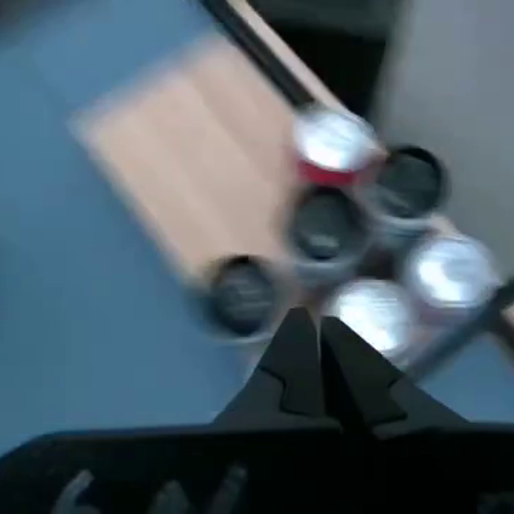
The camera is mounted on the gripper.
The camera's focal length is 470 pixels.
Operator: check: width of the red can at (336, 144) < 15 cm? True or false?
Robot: True.
